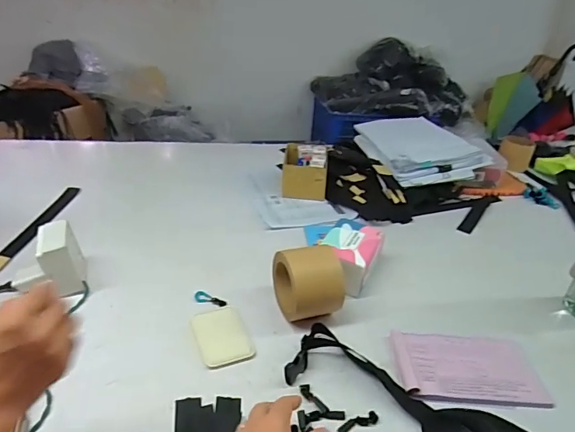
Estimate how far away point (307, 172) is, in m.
1.004
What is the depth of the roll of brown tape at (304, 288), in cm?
67.8
